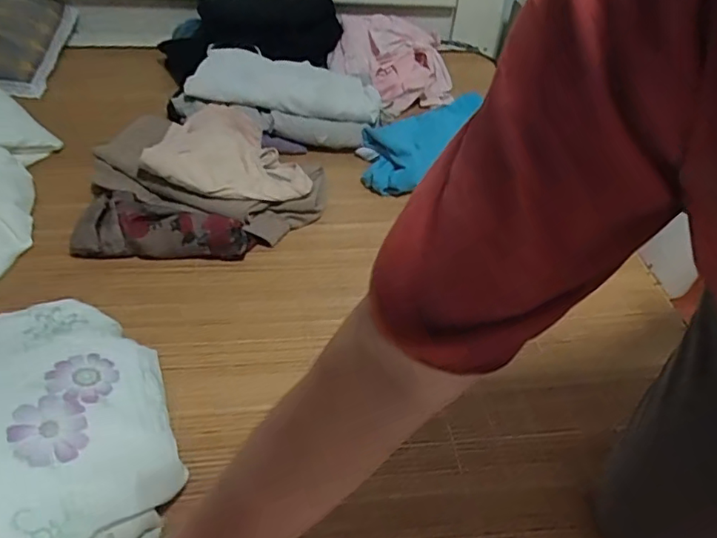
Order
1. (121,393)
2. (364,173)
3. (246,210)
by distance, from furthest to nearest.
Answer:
(364,173) > (246,210) > (121,393)

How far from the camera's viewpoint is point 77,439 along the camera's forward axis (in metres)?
0.499

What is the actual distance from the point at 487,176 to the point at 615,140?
6.2 cm

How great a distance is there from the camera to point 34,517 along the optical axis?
17.44 inches

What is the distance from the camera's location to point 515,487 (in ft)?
1.939

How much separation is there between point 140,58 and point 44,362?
3.713 feet

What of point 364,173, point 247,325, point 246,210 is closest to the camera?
point 247,325

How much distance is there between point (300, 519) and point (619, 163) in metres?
0.260

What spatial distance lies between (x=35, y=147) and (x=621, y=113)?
3.034ft

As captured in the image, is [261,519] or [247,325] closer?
[261,519]

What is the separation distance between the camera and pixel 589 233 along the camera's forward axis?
0.258 metres

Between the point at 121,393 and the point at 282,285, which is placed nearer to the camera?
the point at 121,393

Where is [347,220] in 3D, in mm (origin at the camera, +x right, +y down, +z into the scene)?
(-18, -77, 898)

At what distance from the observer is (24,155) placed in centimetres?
88.4

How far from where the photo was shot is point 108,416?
526 millimetres

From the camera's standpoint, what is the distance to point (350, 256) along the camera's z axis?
2.772 ft

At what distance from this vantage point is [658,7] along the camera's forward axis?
195 mm

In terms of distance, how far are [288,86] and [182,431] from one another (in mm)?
656

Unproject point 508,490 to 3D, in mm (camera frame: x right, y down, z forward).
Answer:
(157, 231, 589)

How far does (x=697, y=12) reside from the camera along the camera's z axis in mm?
191

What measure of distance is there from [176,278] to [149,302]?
1.84 inches

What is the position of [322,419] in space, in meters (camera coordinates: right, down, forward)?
(-0.021, 0.088, 0.332)
